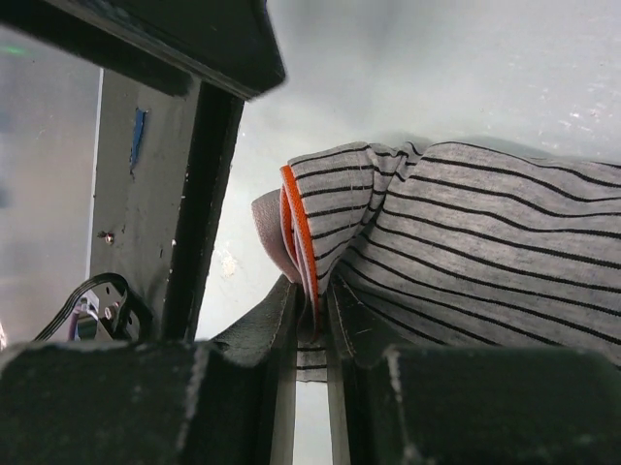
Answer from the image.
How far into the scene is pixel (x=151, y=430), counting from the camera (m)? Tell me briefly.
Close to 0.031 m.
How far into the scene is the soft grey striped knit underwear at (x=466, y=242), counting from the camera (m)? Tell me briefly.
Close to 0.113 m.
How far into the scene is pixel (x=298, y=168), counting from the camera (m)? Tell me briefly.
Close to 0.115 m.
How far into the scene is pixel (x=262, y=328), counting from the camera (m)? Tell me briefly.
Close to 0.088 m.
